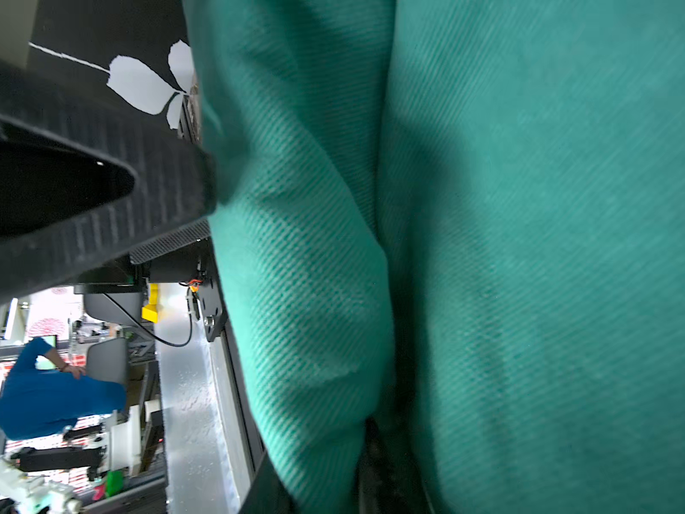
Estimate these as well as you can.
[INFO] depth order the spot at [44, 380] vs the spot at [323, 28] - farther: spot at [44, 380]
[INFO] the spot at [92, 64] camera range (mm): 389
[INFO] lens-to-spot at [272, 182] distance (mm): 59
